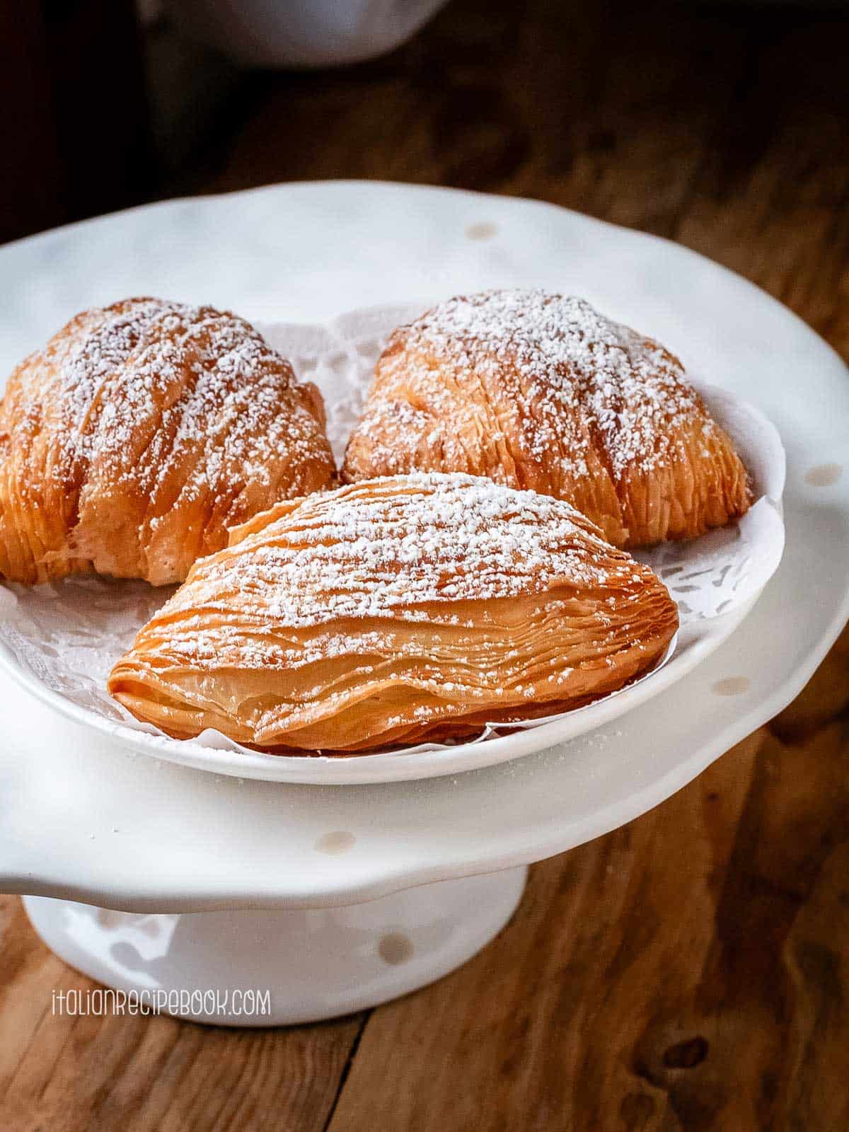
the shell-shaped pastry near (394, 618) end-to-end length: 11 centimeters.
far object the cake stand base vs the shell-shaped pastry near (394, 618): The cake stand base.
